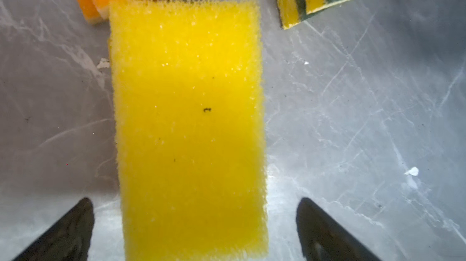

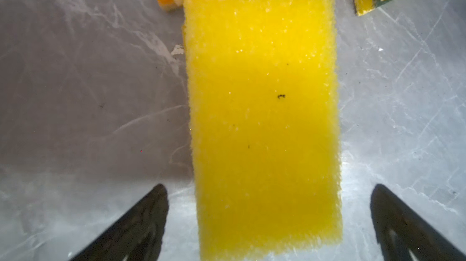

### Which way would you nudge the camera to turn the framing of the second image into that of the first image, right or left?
right

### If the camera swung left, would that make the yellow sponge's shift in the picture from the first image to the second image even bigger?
yes

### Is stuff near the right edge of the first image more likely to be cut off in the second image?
yes

